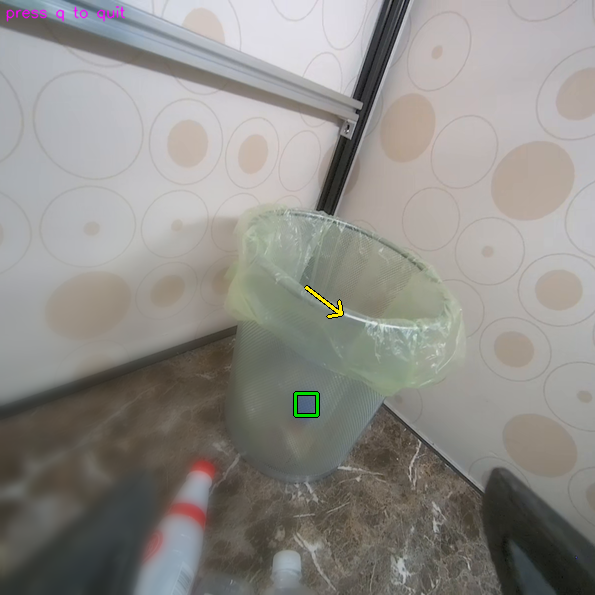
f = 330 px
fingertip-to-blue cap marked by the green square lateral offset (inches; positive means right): -0.4
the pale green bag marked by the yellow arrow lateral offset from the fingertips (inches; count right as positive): +0.9
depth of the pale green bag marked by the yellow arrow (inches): 11.9
